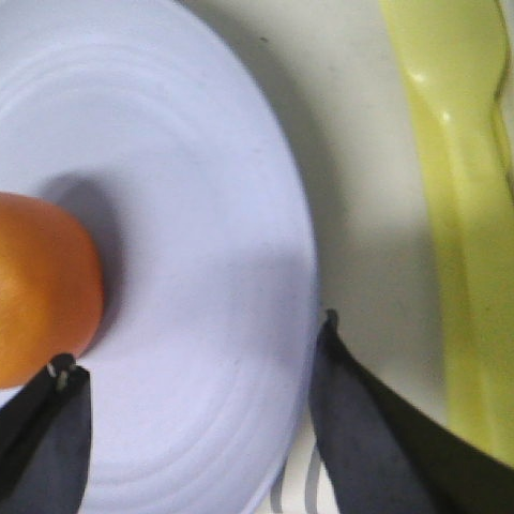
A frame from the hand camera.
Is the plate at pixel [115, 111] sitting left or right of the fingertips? left
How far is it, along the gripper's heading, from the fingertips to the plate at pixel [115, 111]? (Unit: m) 0.122 meters
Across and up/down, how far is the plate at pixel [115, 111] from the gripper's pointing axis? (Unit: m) 0.033 meters left; 0.046 meters up
